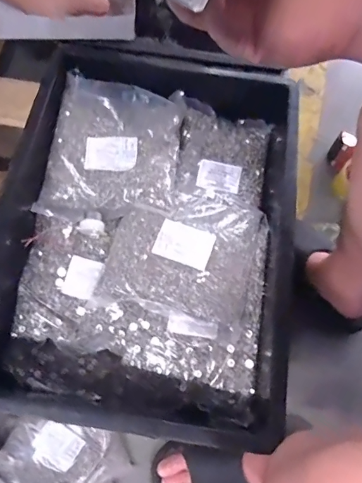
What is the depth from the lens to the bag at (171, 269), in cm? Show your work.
Edges: (111, 243), (249, 283)
Actual span across the view ≈ 18.6 cm
Span in the image = √((249 − 111)² + (283 − 243)²) = 144 px
Focal length ≈ 390 px
Distance from the camera = focal length × actual span ÷ span in the image = 390 × 18.6 ÷ 144 = 50.4 cm
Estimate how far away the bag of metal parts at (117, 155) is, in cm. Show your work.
Edges: (107, 82), (77, 221)
Actual span across the view ≈ 20.0 cm
Span in the image = √((107 − 77)² + (221 − 82)²) = 142 px
Distance from the camera = focal length × actual span ÷ span in the image = 390 × 20.0 ÷ 142 = 54.9 cm
